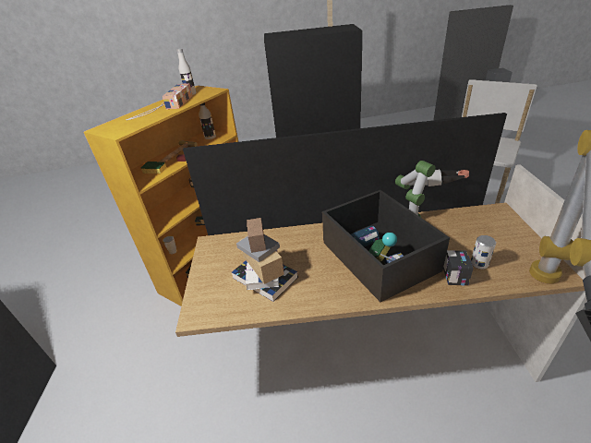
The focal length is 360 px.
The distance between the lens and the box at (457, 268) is 128 cm.
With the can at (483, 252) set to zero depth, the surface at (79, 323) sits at 83 cm.
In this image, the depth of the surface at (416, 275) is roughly 132 cm.
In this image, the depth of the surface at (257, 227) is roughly 130 cm.
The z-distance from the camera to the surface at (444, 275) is 138 cm.
